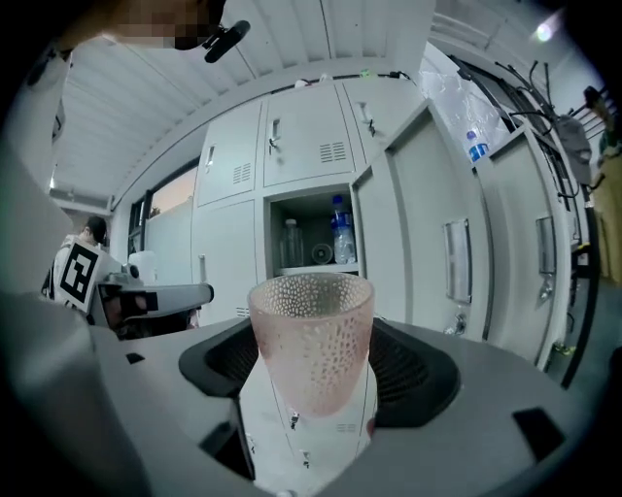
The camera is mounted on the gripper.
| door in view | Y. |
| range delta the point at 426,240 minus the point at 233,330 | 10.5 cm. |
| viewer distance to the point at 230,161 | 43.1 cm. |
